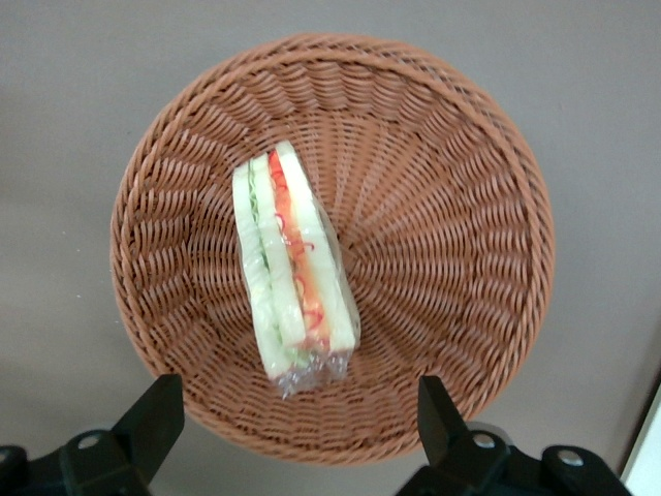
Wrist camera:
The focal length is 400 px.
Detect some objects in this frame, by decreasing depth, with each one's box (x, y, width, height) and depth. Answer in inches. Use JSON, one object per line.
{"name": "brown wicker basket", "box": [111, 34, 443, 431], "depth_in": 11.5}
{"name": "wrapped sandwich", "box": [232, 142, 127, 254], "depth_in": 7.9}

